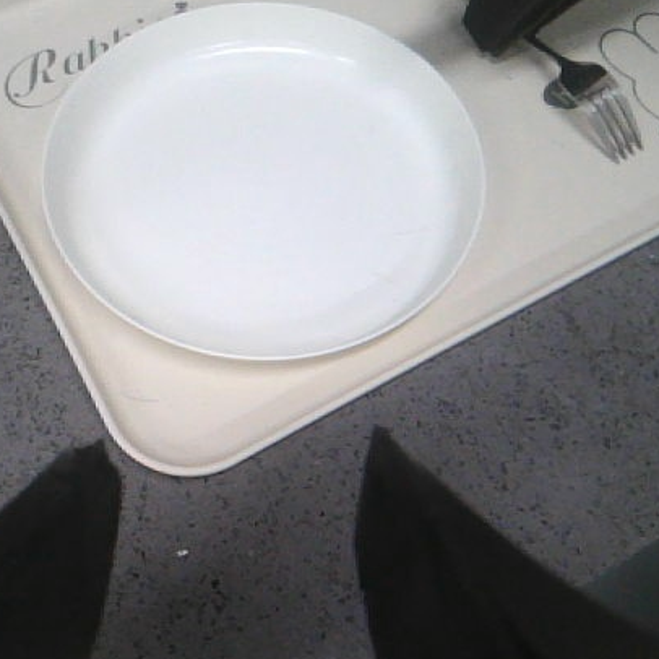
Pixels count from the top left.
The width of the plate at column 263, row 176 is 18 cm.
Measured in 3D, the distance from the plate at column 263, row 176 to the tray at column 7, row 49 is 15 cm.
